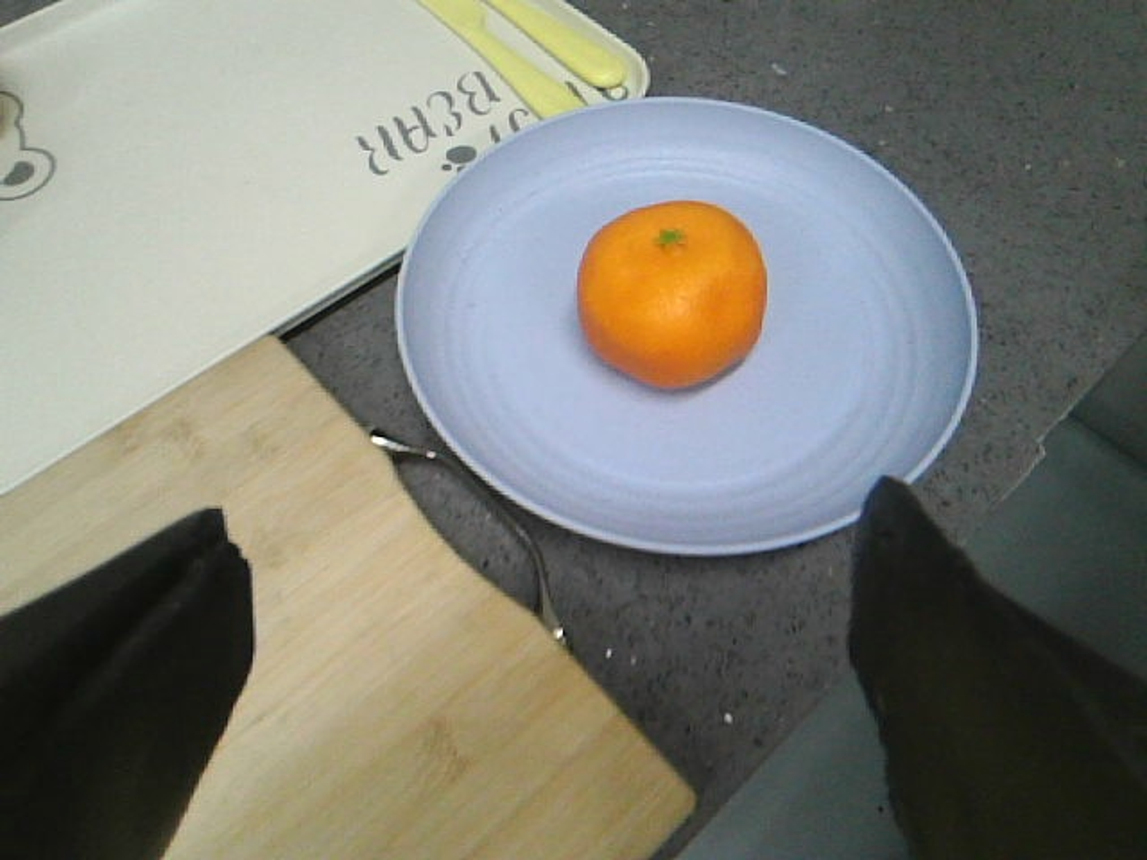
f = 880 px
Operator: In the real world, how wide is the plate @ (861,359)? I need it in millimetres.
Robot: Just about 220 mm.
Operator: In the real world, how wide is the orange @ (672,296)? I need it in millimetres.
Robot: Just about 70 mm.
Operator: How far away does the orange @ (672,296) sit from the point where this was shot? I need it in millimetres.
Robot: That's 311 mm.
